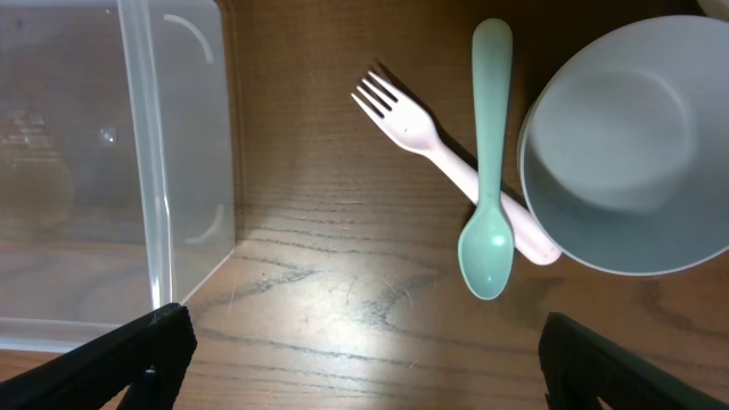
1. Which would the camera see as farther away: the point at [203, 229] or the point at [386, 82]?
The point at [203, 229].
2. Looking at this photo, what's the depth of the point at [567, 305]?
240 millimeters.
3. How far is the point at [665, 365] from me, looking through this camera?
241 millimeters.
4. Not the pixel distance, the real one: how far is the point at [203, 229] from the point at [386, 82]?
157 millimeters.
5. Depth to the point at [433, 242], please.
240 millimeters.
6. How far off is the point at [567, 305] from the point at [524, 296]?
28 millimeters.
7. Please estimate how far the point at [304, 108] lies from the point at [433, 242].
118 millimeters.
